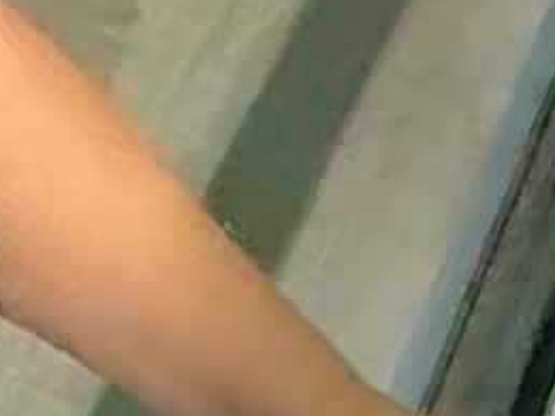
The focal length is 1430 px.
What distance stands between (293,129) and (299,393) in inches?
49.01

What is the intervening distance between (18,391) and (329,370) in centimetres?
91.4

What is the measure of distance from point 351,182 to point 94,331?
122.9 cm

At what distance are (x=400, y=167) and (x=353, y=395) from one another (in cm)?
116.2

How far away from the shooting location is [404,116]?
1633 mm

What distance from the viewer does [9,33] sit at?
44.2 cm

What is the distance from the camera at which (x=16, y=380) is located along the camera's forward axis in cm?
136.4

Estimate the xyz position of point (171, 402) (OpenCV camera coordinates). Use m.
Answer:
(-0.035, 0.065, 0.482)

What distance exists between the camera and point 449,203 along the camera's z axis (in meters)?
1.601

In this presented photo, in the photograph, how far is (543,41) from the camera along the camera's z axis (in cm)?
151.2

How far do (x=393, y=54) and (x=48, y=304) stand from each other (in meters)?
1.219

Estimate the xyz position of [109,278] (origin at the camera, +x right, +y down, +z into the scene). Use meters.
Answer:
(-0.052, 0.022, 0.453)

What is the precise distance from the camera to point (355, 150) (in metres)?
1.673

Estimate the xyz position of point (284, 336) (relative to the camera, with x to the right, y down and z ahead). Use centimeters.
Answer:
(0.3, 4.3, 48.4)

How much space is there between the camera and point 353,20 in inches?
65.79

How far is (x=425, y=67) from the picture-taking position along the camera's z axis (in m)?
1.613

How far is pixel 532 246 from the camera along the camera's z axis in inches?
59.78
